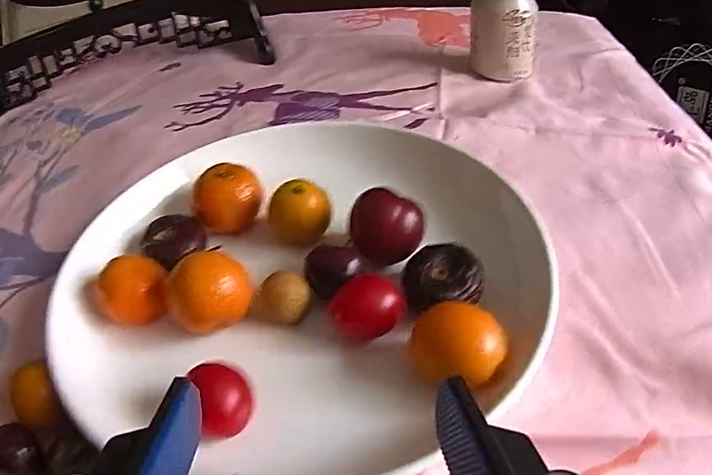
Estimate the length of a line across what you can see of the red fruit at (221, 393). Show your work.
True size ≈ 3.2 cm
Edge pixels: (212, 361), (234, 437)
Size in the image = √((234 − 212)² + (437 − 361)²) = 79 px
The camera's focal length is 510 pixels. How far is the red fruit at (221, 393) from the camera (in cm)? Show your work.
Distance from the camera = focal length × true size ÷ size in the image = 510 × 3.2 ÷ 79 = 20.7 cm
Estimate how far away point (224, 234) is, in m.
0.305
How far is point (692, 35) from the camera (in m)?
0.861
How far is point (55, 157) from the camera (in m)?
0.429
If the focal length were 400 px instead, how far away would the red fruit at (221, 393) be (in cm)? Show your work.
Distance from the camera = focal length × true size ÷ size in the image = 400 × 3.2 ÷ 79 = 16.2 cm
